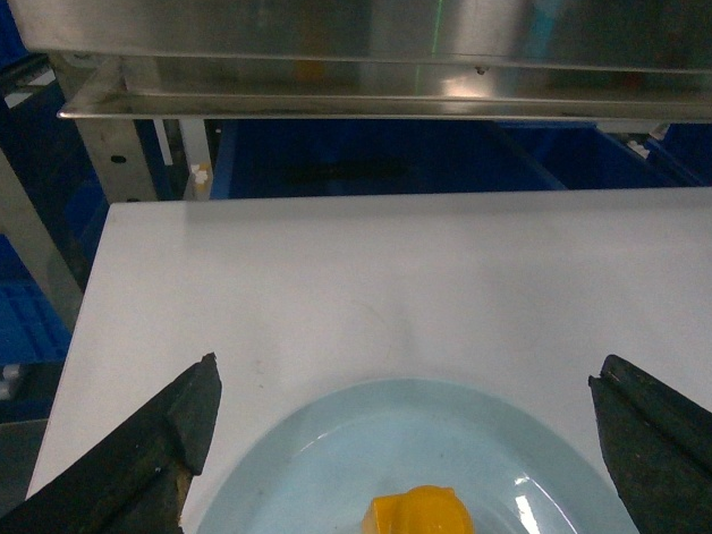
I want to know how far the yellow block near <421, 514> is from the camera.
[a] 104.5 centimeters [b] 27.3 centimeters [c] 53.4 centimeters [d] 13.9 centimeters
[d]
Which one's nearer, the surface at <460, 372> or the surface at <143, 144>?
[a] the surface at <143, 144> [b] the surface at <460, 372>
[b]
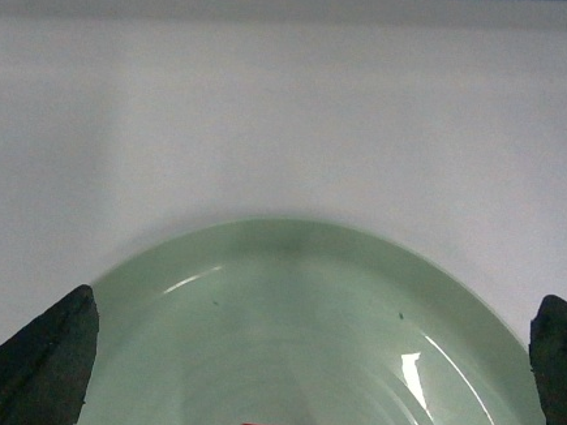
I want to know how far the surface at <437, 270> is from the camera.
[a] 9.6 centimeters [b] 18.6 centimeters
[b]
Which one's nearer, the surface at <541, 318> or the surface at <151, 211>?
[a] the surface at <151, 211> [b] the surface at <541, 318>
[b]
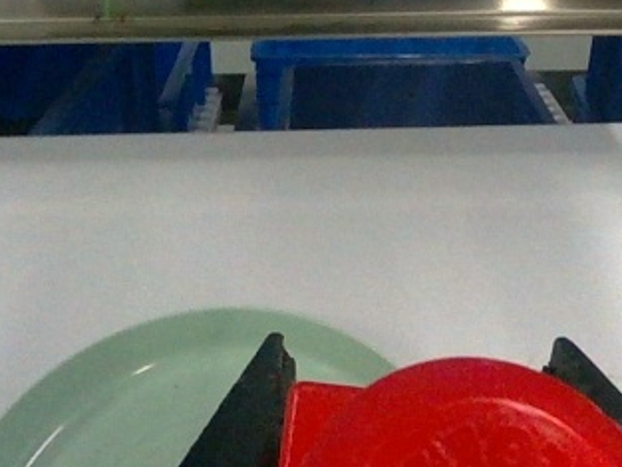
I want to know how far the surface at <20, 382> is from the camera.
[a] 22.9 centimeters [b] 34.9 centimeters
[b]
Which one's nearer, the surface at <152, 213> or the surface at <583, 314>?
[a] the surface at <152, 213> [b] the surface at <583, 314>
[b]
